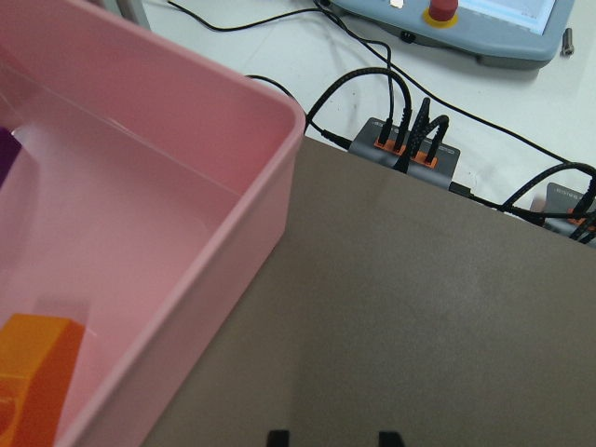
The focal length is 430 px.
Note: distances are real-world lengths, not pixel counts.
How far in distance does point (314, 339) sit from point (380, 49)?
375 millimetres

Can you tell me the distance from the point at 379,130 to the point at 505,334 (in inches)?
9.11

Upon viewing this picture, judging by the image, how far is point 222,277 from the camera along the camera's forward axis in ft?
0.621

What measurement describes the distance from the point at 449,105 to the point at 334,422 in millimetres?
341

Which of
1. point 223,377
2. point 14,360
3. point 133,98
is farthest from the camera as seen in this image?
point 133,98

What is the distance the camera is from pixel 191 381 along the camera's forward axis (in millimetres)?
232

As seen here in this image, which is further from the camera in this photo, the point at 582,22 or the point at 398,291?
the point at 582,22

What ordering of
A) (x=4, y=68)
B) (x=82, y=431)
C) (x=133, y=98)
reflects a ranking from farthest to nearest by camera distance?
(x=4, y=68)
(x=133, y=98)
(x=82, y=431)

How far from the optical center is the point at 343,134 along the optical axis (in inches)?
17.36

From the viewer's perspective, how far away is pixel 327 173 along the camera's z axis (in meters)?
0.292

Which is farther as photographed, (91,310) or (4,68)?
(4,68)

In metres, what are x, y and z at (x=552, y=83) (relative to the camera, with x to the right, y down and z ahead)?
(0.278, -0.152, 0.471)

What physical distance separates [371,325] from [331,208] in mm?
79

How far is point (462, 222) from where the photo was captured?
276mm

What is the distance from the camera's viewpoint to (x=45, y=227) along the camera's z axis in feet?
0.882

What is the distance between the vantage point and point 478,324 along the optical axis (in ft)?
0.810

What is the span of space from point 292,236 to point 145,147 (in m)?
0.120

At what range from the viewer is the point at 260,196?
0.171 metres

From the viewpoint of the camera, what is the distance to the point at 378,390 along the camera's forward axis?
0.231m

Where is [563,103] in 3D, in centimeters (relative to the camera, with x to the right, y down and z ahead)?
(28.2, -12.6, 45.8)

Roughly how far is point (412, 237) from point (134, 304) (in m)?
0.172

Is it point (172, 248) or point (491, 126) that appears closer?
point (172, 248)

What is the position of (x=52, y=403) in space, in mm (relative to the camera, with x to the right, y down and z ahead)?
(-122, 90, 213)
